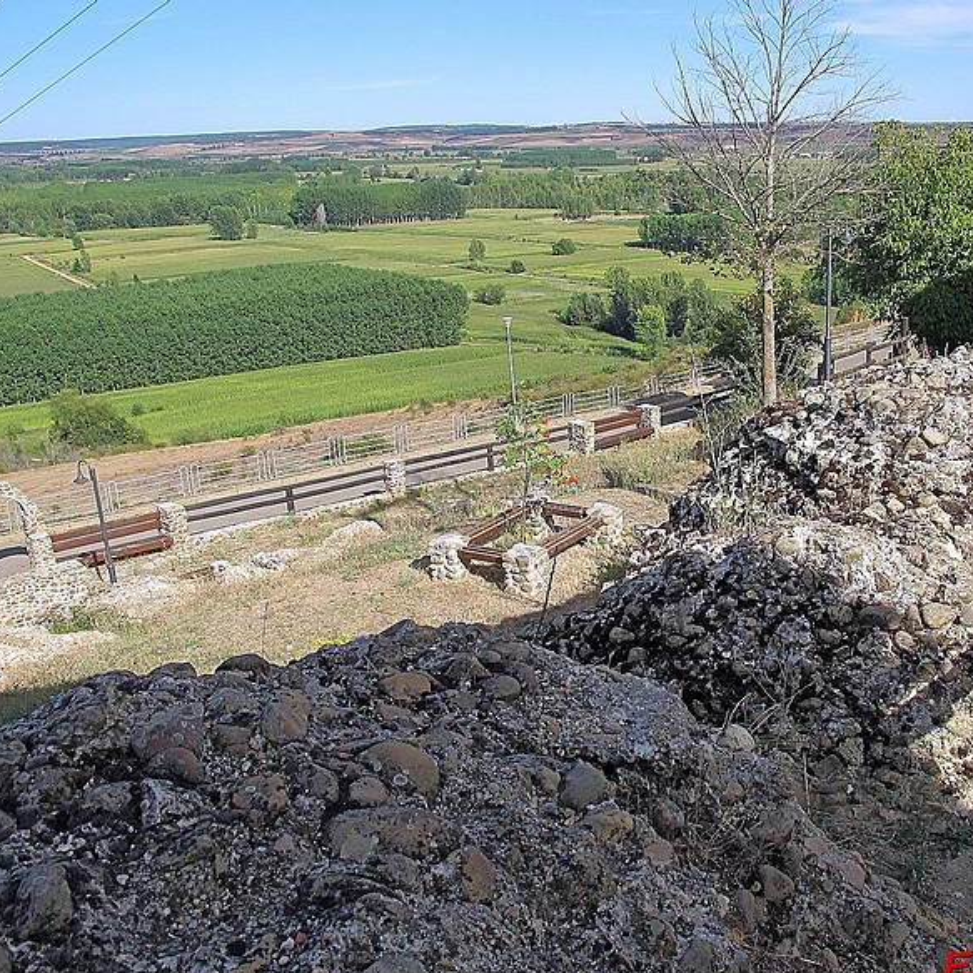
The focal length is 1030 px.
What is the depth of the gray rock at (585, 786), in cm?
294.7
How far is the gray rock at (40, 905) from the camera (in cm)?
213.1
